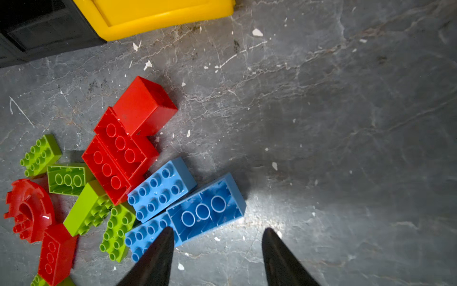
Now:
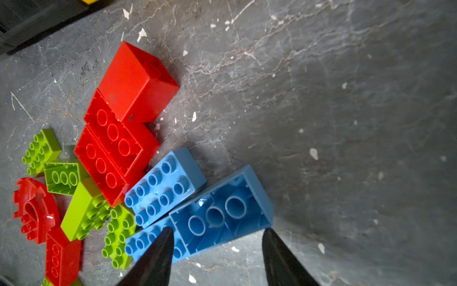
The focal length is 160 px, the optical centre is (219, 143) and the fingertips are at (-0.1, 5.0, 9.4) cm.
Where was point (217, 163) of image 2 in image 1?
[205, 171]
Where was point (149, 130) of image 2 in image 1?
[150, 142]
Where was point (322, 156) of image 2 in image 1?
[280, 167]
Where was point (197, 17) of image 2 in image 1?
[194, 59]
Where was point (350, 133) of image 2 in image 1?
[297, 152]
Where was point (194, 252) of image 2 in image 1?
[185, 240]
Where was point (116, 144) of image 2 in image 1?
[122, 152]
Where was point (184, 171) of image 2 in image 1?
[179, 176]
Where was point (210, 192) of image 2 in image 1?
[199, 193]
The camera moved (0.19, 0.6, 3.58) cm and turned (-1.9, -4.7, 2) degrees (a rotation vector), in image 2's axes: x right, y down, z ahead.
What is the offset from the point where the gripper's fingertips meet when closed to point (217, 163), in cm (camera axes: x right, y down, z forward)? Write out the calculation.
Match in image 1: (205, 171)
Lens distortion: small
With the camera's turn undone = (205, 171) rotated by (1.9, 4.7, -2) degrees = (219, 166)
Shift in y = 166 - 163 = 3 px, too small to triangulate
Depth by eye ≈ 12.2 cm
Right of the camera = (x - centre x) × depth / focal length = (217 - 219) × 12.2 / 160 = -0.2 cm
Down from the camera = (y - centre y) × depth / focal length = (163 - 143) × 12.2 / 160 = 1.5 cm
Offset = (right, down, depth) - fingertips = (-0.2, 1.5, 12.2) - (-0.1, 5.0, 9.4) = (-0.1, -3.5, 2.8) cm
Between the fingers? no
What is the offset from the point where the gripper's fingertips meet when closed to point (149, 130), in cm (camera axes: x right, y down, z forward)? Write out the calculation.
Match in image 1: (150, 142)
Lens distortion: small
With the camera's turn undone = (150, 142) rotated by (1.9, 4.7, -2) degrees = (165, 139)
Shift in x = 165 - 149 = 16 px
Pixels from centre = 165 - 219 = -54 px
Depth = (focal length × move right - pixels from centre × move ahead) / shift = (160 × 0.19 - (-54) × 3.58) / 16 = (30.4 - (-193.32)) / 16 = 223.72 / 16 = 14.0 cm
Right of the camera = (x - centre x) × depth / focal length = (149 - 219) × 14.0 / 160 = -6.1 cm
Down from the camera = (y - centre y) × depth / focal length = (130 - 143) × 14.0 / 160 = -1.1 cm
Offset = (right, down, depth) - fingertips = (-6.1, -1.1, 14.0) - (-0.1, 5.0, 9.4) = (-6.0, -6.1, 4.6) cm
Between the fingers? no
